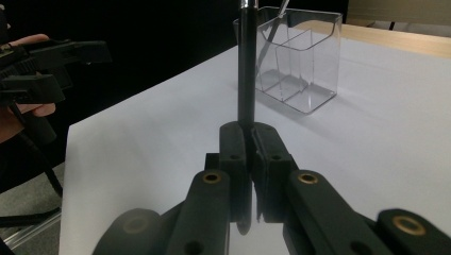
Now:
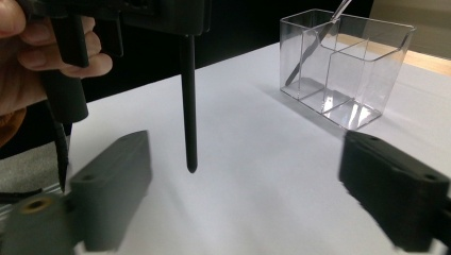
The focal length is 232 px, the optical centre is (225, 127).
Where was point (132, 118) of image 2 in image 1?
[118, 129]
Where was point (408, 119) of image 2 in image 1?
[359, 95]
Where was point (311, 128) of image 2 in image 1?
[273, 116]
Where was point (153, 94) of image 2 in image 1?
[137, 104]
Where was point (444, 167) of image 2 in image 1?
[383, 134]
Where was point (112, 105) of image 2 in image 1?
[101, 120]
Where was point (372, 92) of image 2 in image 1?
[318, 77]
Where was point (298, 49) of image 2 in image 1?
hidden
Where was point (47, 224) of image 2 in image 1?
on the gripper
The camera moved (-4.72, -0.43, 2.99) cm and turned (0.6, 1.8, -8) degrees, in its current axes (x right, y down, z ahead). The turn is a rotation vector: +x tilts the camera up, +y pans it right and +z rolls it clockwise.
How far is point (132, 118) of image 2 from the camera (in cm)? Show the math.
Same point in image 1: (118, 129)
Lens distortion: small
Without the rotation = (118, 129) rotated by (-0.6, -1.8, 8) degrees = (110, 116)
Parallax in x = 110 - 132 = -22 px
Pixels from centre = 110 - 225 = -115 px
Depth = (focal length * move right - pixels from centre * move ahead) / parallax = (232 * (-4.72) - (-115) * 2.99) / (-22) = (-1095.04 - (-343.85)) / (-22) = -751.19 / (-22) = 34.1 cm
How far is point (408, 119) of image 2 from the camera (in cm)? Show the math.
Same point in image 1: (359, 95)
Lens distortion: small
Without the rotation = (359, 95) rotated by (-0.6, -1.8, 8) degrees = (352, 116)
Parallax in x = 352 - 408 = -56 px
Pixels from centre = 352 - 225 = 127 px
Depth = (focal length * move right - pixels from centre * move ahead) / parallax = (232 * (-4.72) - 127 * 2.99) / (-56) = (-1095.04 - 379.73) / (-56) = -1474.77 / (-56) = 26.3 cm
